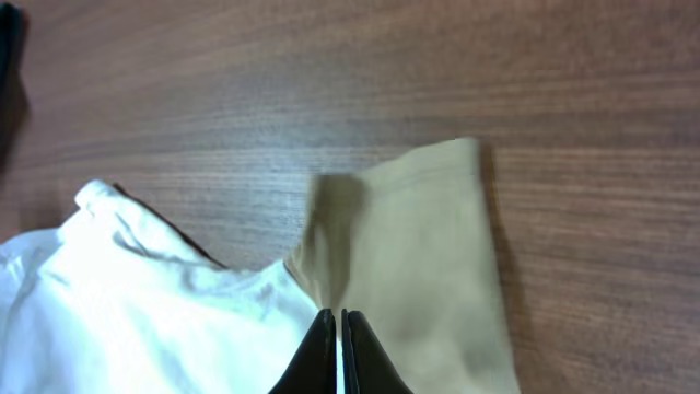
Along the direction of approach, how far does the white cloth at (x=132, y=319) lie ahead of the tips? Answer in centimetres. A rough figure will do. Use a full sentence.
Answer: In the pointing direction, the distance still to close between the jaws and the white cloth at (x=132, y=319) is 9 centimetres.
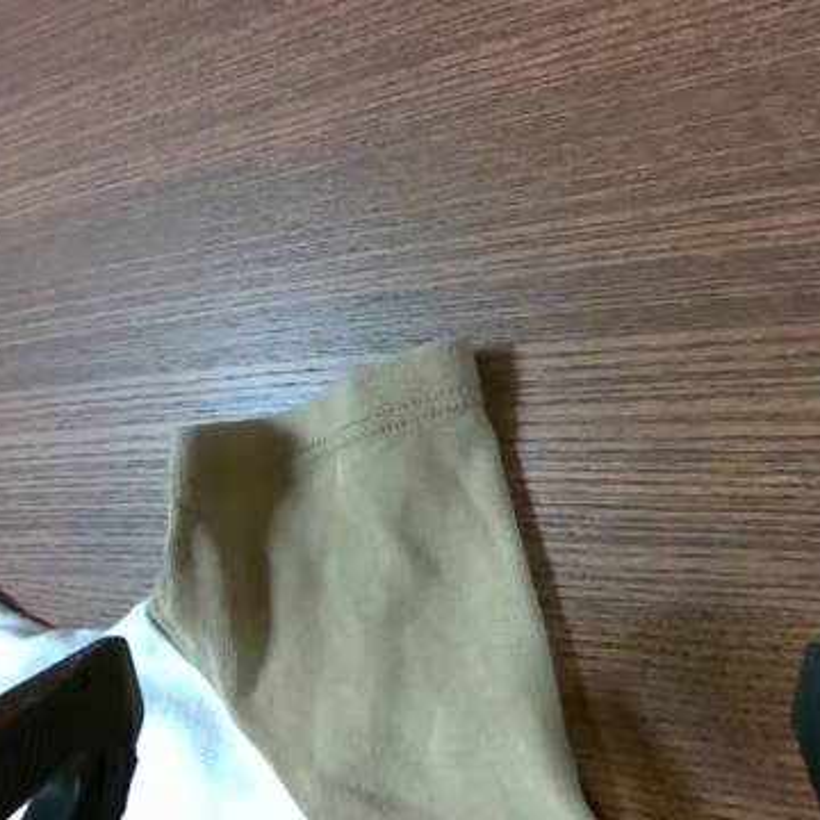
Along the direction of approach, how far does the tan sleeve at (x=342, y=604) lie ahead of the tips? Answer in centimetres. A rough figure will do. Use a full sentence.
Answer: In the pointing direction, the distance still to close between the jaws and the tan sleeve at (x=342, y=604) is 5 centimetres.
